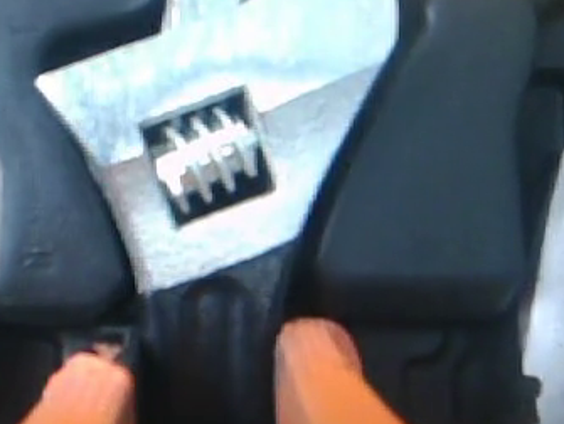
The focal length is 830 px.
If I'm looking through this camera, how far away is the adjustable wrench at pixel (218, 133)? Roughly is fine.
Depth: 11 cm.

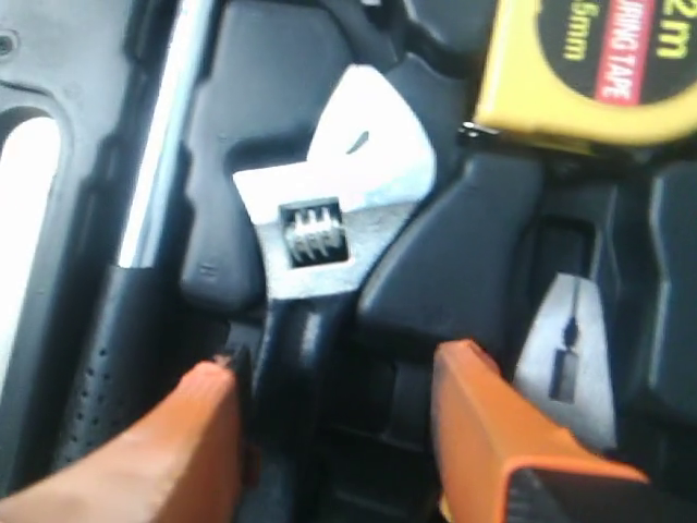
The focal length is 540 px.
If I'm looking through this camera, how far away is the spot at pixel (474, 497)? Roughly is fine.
Depth: 9 cm.

